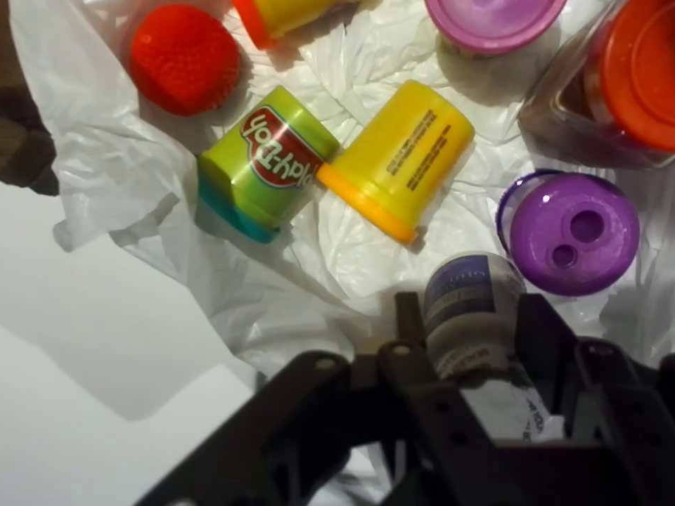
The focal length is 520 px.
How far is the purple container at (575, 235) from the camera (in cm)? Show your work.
Physical size ≈ 4.4 cm
Edge pixels: (559, 294), (574, 173)
Size in pixels = √((574 − 559)² + (294 − 173)²) = 122 px
Depth = focal length × physical size ÷ size in pixels = 520 × 4.4 ÷ 122 = 18.8 cm
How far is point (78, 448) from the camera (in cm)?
31.8
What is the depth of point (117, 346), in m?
0.297
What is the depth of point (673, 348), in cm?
21.3
